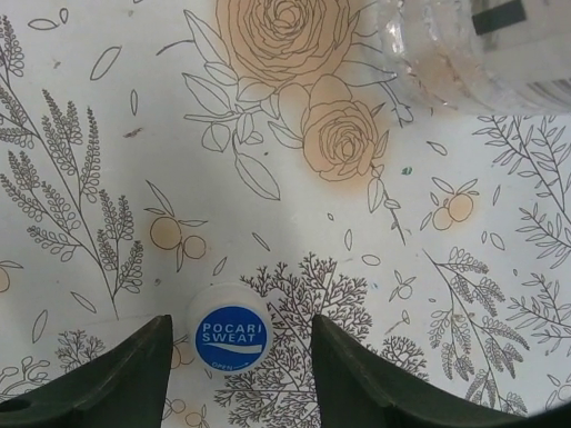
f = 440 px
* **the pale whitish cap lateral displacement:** 0.3 centimeters left
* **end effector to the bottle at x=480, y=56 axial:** 1.5 centimeters
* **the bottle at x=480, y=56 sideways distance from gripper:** 5.2 centimeters right
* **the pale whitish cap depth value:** 14.7 centimeters
